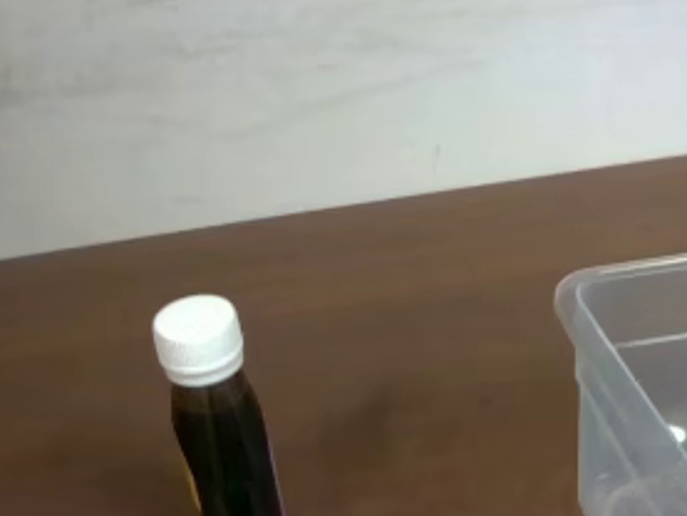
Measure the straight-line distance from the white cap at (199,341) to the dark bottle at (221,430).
0.036 m
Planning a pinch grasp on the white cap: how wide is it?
0.029 m
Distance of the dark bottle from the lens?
0.288 m
